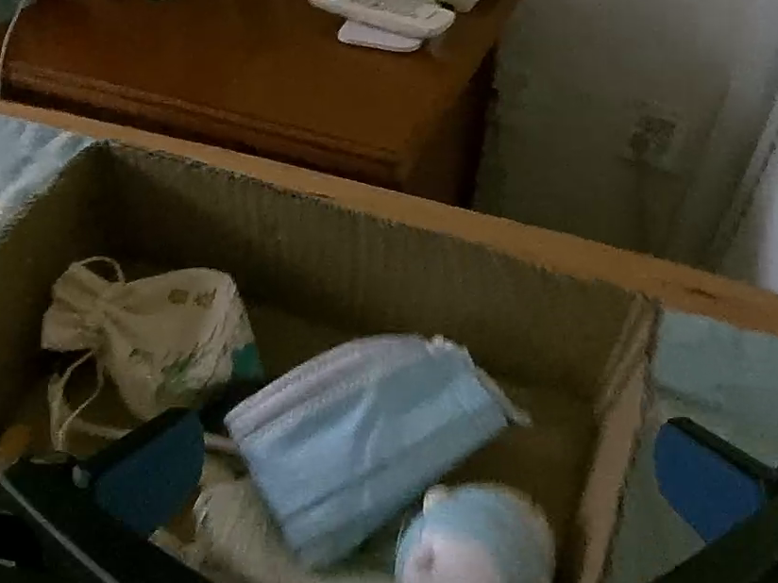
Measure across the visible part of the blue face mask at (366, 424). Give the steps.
Physical size ~ 8.3 cm
Opposite edges: (265, 501), (465, 350)
Size in pixels = sqrt((465 - 265)**2 + (501 - 350)**2) = 251 px
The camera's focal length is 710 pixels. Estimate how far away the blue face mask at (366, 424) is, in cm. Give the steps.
Distance from the camera = focal length * physical size / size in pixels = 710 * 8.3 / 251 = 23.5 cm
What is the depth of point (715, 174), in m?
0.85
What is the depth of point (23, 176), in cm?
34.6
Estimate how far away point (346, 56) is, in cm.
57.9
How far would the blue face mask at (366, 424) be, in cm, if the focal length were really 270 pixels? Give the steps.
Distance from the camera = focal length * physical size / size in pixels = 270 * 8.3 / 251 = 8.9 cm
